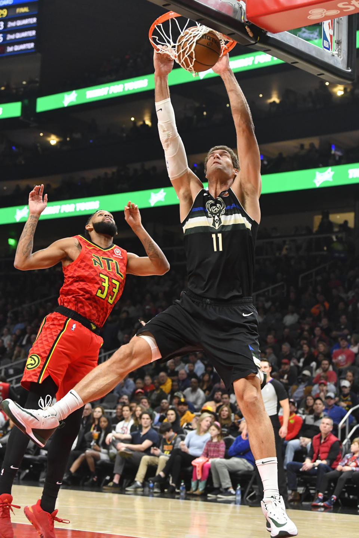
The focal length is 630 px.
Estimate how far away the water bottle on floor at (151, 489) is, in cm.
1028.9
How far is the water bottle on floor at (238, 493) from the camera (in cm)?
933.6
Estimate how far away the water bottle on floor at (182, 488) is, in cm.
987.5
